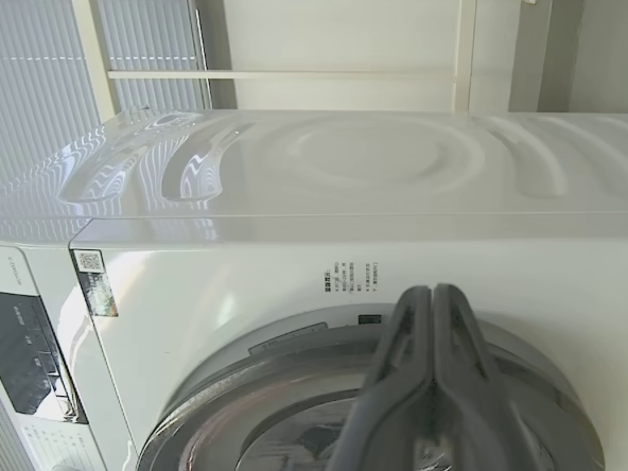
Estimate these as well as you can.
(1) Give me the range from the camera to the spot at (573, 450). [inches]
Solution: 16.9
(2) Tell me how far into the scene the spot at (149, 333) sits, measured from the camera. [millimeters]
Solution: 472
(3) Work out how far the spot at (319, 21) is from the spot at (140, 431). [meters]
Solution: 0.829
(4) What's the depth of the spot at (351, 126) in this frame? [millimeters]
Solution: 648
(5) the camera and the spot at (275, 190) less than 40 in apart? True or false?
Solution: True.
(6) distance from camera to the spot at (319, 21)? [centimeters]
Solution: 105.3
